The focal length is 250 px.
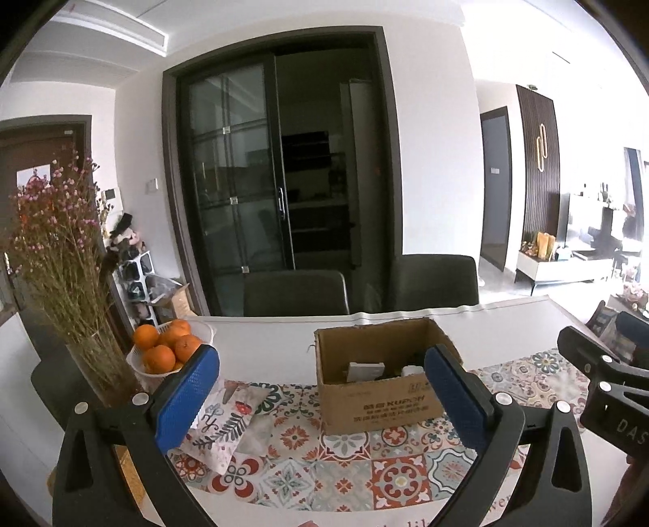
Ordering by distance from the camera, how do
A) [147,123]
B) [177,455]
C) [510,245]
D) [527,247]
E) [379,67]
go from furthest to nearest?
[510,245] > [527,247] > [147,123] > [379,67] > [177,455]

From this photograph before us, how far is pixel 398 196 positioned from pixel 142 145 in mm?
1869

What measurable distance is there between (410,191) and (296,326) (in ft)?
3.652

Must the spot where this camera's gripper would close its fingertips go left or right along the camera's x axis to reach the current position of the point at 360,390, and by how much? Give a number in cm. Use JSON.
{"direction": "right", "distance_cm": 5.7}

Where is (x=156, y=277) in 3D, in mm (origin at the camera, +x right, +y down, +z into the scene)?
(-1246, 16, 1584)

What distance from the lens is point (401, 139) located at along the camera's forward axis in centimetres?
127.0

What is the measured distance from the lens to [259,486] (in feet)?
0.961

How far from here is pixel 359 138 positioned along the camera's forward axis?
1491mm

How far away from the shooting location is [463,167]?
1.299 metres

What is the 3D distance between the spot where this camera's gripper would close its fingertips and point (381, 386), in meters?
0.257

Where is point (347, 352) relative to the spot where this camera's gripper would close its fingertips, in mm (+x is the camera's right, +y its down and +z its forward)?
(52, 120, 353)

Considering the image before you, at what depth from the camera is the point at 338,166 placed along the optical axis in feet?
5.761

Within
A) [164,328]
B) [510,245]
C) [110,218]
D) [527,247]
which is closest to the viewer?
[164,328]

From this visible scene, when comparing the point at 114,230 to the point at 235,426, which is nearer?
the point at 235,426

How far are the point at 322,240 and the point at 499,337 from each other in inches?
67.50

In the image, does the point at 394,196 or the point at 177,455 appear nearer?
the point at 177,455

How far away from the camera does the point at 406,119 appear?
3.996 ft

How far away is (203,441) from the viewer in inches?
12.57

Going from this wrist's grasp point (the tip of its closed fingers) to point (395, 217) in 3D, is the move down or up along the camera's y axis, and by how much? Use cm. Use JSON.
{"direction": "up", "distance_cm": 38.8}

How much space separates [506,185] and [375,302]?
8.977 feet

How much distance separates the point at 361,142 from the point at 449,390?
1.717 metres

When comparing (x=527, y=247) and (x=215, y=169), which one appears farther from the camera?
(x=527, y=247)

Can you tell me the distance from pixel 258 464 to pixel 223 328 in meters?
0.498

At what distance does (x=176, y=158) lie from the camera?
1.422 meters

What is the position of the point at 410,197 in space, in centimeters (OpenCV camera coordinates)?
(54.0, -47.7, 140.5)

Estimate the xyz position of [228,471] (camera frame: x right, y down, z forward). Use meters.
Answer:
(-0.163, 0.344, 0.316)

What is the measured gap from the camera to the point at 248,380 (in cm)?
54.2
